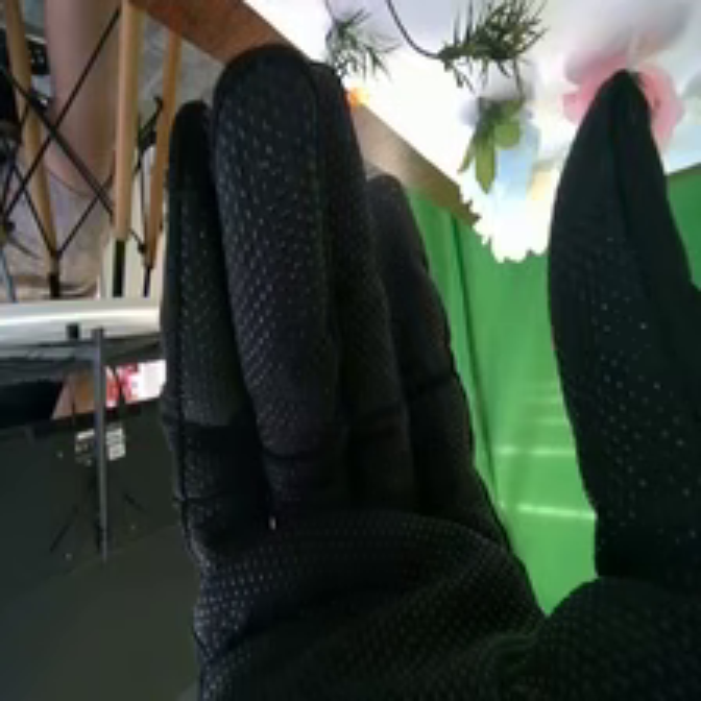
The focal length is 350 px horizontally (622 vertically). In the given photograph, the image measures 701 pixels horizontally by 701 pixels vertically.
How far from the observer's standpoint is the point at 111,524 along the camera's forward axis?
659 millimetres

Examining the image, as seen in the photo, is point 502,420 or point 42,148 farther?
point 502,420

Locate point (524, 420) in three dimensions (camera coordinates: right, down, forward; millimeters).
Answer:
(609, 146, 1260)

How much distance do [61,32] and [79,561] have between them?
63.5 centimetres

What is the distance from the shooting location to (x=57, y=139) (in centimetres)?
84.2

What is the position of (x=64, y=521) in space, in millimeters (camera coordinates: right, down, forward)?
(-511, 171, 618)

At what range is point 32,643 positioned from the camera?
0.574 metres

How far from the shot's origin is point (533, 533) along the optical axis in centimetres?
125.2

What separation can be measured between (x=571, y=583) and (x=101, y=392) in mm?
1384

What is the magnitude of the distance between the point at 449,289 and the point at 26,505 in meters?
1.266

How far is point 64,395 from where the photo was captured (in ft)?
2.290

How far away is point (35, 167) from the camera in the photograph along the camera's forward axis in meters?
0.848

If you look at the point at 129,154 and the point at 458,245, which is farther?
the point at 458,245

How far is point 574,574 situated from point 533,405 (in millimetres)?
343

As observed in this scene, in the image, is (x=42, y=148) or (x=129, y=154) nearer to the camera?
(x=129, y=154)

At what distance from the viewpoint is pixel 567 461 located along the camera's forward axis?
1.187 metres

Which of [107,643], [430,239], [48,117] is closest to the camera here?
[107,643]

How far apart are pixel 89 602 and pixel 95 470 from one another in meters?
0.130

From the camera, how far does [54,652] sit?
23.13 inches

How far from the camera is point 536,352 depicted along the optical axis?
1.233m

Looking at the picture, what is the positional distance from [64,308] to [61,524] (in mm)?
241

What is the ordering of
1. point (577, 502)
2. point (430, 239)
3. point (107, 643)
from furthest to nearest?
1. point (430, 239)
2. point (577, 502)
3. point (107, 643)

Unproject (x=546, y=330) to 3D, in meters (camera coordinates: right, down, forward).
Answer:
(0.663, -0.035, 1.214)
